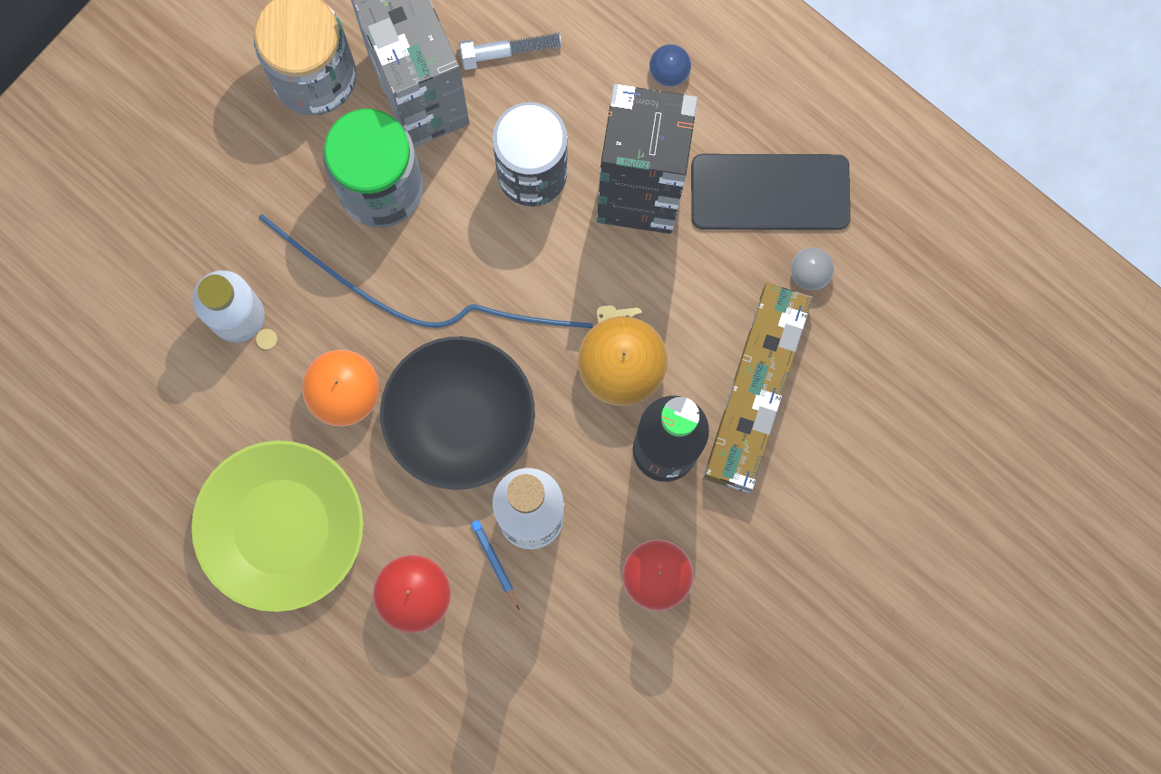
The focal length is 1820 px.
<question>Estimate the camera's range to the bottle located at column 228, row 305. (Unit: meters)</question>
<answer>1.60 m.</answer>
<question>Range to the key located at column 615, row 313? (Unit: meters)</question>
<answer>1.70 m.</answer>
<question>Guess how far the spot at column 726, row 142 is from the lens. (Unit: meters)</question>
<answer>1.73 m.</answer>
